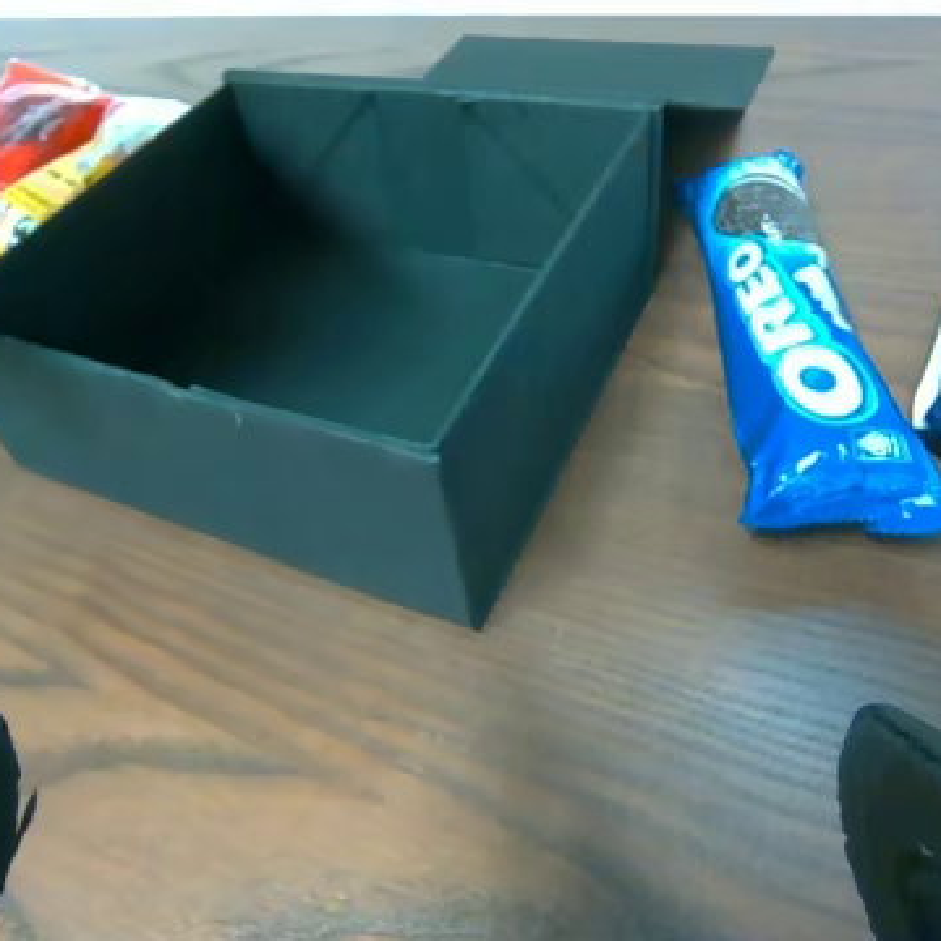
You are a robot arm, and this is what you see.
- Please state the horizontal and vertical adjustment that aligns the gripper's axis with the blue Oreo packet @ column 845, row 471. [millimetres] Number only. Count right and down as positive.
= (121, 30)
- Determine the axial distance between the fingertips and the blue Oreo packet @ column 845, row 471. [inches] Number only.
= 5.8
